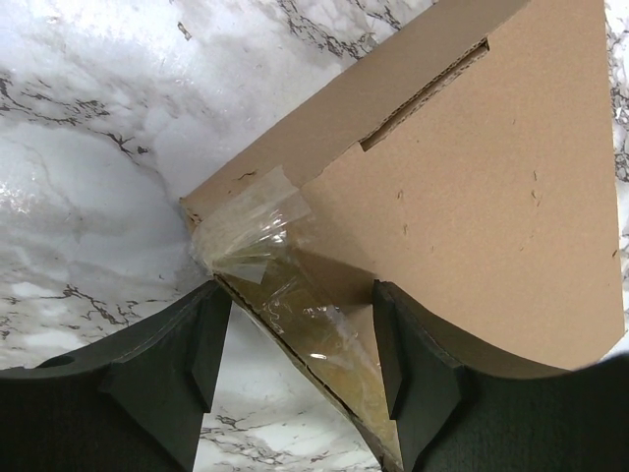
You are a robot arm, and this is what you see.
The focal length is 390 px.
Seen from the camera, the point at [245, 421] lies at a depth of 22.9 centimeters.
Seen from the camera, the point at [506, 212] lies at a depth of 17.0 centimeters.
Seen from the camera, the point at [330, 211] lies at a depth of 12.9 centimeters.
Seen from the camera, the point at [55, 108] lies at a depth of 13.5 centimeters.
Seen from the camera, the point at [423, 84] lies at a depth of 13.0 centimeters.
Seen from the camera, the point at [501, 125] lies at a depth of 15.0 centimeters.
